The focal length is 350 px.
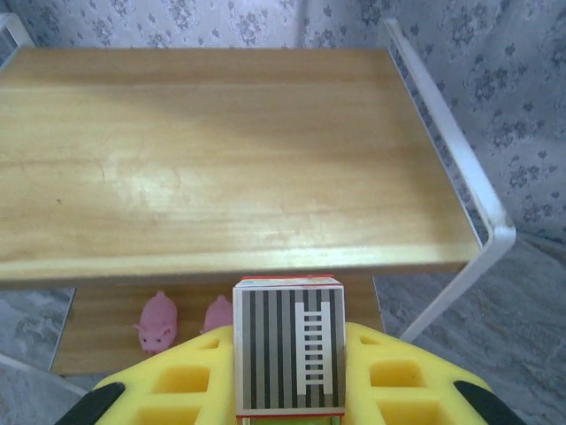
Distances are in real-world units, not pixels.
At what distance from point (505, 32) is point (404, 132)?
1.037 ft

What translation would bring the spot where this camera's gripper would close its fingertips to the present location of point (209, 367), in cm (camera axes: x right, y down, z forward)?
(-1.6, -0.4, -2.3)

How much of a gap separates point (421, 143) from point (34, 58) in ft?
0.932

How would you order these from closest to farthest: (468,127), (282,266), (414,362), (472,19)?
(414,362) < (282,266) < (472,19) < (468,127)

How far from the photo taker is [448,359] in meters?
0.460

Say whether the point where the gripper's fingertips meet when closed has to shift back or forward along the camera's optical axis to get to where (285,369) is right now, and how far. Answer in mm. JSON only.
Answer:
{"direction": "back", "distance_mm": 18}

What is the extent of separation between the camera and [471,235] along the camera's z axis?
0.564ft

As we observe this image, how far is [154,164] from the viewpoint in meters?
0.196

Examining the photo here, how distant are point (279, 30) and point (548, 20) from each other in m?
0.332

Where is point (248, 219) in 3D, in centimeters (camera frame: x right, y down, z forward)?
(-1.8, 0.3, 17.5)

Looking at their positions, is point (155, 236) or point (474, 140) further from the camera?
point (474, 140)

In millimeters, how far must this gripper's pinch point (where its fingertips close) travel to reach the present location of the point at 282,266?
67

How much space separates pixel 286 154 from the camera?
20.5cm

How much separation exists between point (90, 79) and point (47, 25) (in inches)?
22.98

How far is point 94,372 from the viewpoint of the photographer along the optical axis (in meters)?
0.288

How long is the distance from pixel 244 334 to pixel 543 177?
614 mm

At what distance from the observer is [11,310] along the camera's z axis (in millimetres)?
474

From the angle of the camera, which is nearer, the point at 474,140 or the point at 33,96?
the point at 33,96

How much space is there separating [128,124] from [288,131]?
0.100m

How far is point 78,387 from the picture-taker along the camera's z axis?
12.26 inches

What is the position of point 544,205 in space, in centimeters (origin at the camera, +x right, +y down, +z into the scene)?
(42.9, -1.2, 56.3)

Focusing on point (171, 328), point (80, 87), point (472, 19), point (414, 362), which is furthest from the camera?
point (472, 19)

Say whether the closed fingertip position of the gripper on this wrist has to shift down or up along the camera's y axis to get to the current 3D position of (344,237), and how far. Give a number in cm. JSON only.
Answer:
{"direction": "up", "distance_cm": 2.3}

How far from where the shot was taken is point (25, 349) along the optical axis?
1.461ft

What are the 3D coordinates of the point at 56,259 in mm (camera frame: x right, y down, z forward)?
(-105, 22, 157)

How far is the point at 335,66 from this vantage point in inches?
10.43

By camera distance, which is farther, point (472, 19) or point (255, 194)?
point (472, 19)
